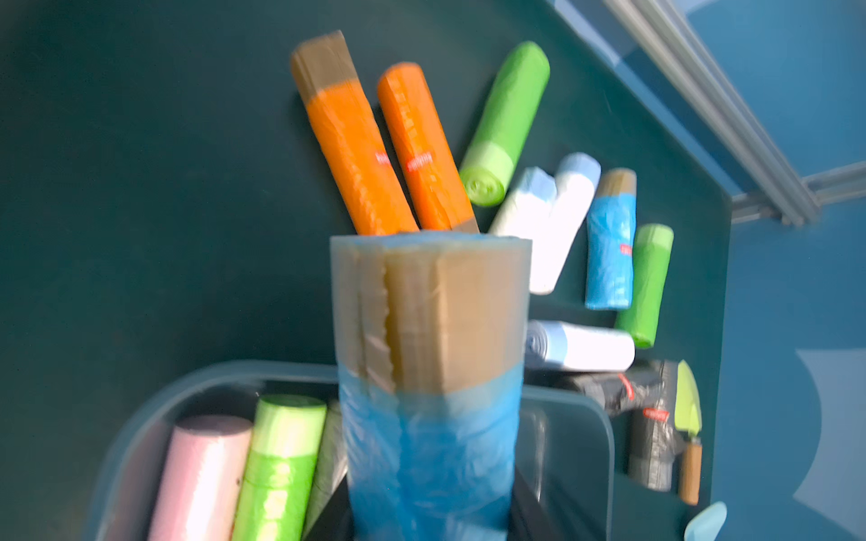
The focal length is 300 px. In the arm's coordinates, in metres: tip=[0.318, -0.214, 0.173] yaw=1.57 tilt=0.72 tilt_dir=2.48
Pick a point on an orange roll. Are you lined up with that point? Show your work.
Orange roll: pixel (440, 199)
Going straight down, the gripper lands at: (330, 373)
Gap right in the image ≈ 0.071 m
Gap up in the image ≈ 0.125 m
Image right, in the arm's axes = (cos(yaw), sin(yaw)) = (cos(1.57), sin(1.57)) = (0.001, 1.000)
Image up, in the arm's axes = (-sin(yaw), cos(yaw)) = (-1.000, 0.001)
Move = gap right * image right + gap up * image up = 0.071 * (0.001, 1.000) + 0.125 * (-1.000, 0.001) = (-0.125, 0.071) m
Target = tip + move = (0.318, -0.214) + (-0.125, 0.071) = (0.193, -0.143) m
Distance to move = sqrt((-0.125)^2 + 0.071^2) = 0.144 m
Lined up (within 0.02 m)? 0.144 >= 0.02, so no
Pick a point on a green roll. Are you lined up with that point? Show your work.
Green roll: pixel (494, 149)
Going straight down, the gripper lands at: (330, 373)
Gap right in the image ≈ 0.123 m
Gap up in the image ≈ 0.175 m
Image right, in the arm's axes = (cos(yaw), sin(yaw)) = (cos(1.57), sin(1.57)) = (0.001, 1.000)
Image up, in the arm's axes = (-sin(yaw), cos(yaw)) = (-1.000, 0.001)
Move = gap right * image right + gap up * image up = 0.123 * (0.001, 1.000) + 0.175 * (-1.000, 0.001) = (-0.175, 0.123) m
Target = tip + move = (0.318, -0.214) + (-0.175, 0.123) = (0.143, -0.091) m
Distance to move = sqrt((-0.175)^2 + 0.123^2) = 0.214 m
Lined up (within 0.02 m)? 0.214 >= 0.02, so no
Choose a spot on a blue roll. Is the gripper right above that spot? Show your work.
Blue roll: pixel (611, 222)
Going straight down, the gripper lands at: (330, 373)
Gap right in the image ≈ 0.285 m
Gap up in the image ≈ 0.136 m
Image right, in the arm's axes = (cos(yaw), sin(yaw)) = (cos(1.57), sin(1.57)) = (0.001, 1.000)
Image up, in the arm's axes = (-sin(yaw), cos(yaw)) = (-1.000, 0.001)
Move = gap right * image right + gap up * image up = 0.285 * (0.001, 1.000) + 0.136 * (-1.000, 0.001) = (-0.136, 0.285) m
Target = tip + move = (0.318, -0.214) + (-0.136, 0.285) = (0.182, 0.071) m
Distance to move = sqrt((-0.136)^2 + 0.285^2) = 0.316 m
Lined up (within 0.02 m)? 0.316 >= 0.02, so no
